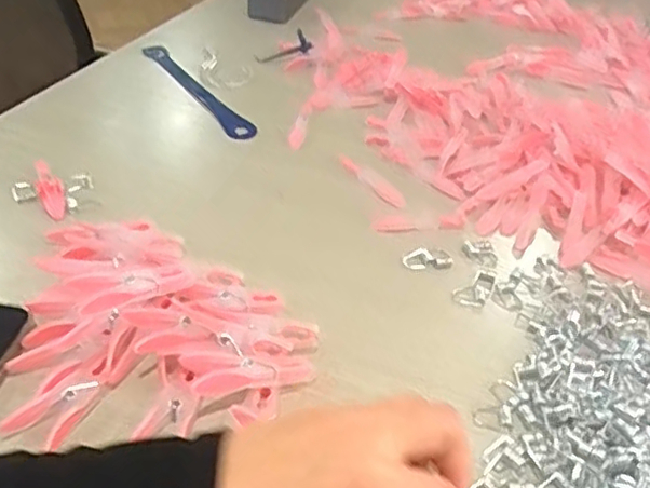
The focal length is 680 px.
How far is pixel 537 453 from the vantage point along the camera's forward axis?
1.259ft

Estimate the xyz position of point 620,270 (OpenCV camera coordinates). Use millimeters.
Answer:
(224, 20, 514)

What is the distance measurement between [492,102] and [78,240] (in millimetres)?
430

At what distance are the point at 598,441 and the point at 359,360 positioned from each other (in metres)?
0.148

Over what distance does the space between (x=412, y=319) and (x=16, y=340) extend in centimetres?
25.4

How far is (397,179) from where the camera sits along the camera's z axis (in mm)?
592

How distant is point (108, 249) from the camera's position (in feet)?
1.561

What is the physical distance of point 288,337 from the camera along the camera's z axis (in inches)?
16.88

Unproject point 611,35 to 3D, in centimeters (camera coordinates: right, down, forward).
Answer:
(36.1, -26.3, 85.4)

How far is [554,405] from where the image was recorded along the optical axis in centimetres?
40.5

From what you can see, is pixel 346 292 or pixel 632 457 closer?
pixel 632 457

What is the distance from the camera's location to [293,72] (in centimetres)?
72.4

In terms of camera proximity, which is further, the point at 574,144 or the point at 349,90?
the point at 349,90

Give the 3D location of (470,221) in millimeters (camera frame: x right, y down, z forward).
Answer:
(118, -18, 550)

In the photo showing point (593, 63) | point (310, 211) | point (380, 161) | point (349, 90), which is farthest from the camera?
point (593, 63)

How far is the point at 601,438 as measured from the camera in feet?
1.256

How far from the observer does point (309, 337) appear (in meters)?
0.433

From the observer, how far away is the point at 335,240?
0.524m

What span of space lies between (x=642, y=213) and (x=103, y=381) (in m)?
0.427

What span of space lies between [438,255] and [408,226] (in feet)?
0.128

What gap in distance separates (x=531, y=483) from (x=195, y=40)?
2.027 ft

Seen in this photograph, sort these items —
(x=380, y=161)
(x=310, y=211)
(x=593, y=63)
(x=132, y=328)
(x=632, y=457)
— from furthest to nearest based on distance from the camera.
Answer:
(x=593, y=63) → (x=380, y=161) → (x=310, y=211) → (x=132, y=328) → (x=632, y=457)

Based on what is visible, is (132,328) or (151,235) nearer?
(132,328)
